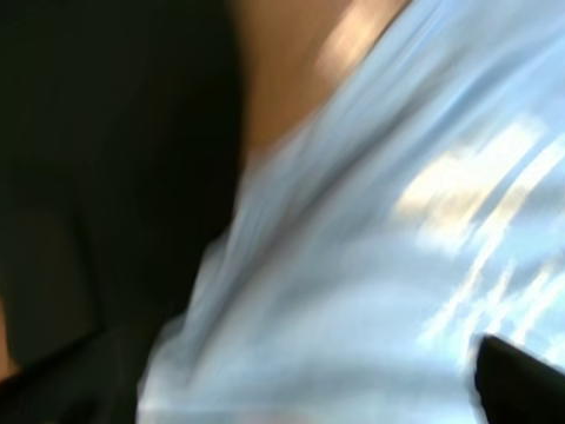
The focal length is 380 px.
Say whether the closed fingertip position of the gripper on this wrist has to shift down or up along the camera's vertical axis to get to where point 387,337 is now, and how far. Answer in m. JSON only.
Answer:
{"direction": "down", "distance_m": 0.064}

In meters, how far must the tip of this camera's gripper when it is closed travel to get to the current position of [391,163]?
0.188

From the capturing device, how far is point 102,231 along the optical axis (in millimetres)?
292

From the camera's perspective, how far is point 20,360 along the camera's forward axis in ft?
1.051

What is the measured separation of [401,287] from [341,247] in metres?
0.055

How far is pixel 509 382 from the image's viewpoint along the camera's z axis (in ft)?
0.253

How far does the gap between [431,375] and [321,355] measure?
0.089 m

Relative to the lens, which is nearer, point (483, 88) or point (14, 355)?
point (483, 88)

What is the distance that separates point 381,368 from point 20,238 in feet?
0.975

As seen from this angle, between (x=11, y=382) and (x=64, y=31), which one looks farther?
(x=64, y=31)

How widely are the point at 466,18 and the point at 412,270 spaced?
0.168 metres

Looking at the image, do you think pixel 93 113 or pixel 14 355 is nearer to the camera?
pixel 93 113

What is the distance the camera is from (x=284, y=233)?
0.281 metres

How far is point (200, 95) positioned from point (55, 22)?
0.340 feet

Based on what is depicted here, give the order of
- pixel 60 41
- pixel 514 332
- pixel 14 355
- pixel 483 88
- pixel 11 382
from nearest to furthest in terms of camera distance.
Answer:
pixel 11 382
pixel 483 88
pixel 60 41
pixel 514 332
pixel 14 355

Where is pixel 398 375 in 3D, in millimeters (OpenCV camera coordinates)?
(93, 131, 302)

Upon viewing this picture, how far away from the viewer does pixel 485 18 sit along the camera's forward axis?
0.224m

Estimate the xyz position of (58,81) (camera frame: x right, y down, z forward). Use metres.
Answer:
(-0.152, -0.088, 0.265)

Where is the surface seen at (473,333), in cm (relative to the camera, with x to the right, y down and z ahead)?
(14.6, 9.3, 28.2)

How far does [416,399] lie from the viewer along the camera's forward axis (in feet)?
1.005

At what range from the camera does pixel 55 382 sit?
0.236 feet

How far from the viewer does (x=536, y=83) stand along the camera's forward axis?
0.751 ft

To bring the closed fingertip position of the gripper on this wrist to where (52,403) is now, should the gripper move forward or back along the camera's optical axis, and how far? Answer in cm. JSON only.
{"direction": "back", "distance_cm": 2.3}

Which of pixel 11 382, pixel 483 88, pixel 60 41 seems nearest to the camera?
pixel 11 382

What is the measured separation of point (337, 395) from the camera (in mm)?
315

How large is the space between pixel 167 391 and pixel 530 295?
295 mm

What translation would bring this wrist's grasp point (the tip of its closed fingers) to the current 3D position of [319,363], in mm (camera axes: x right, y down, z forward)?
(27, 89, 214)
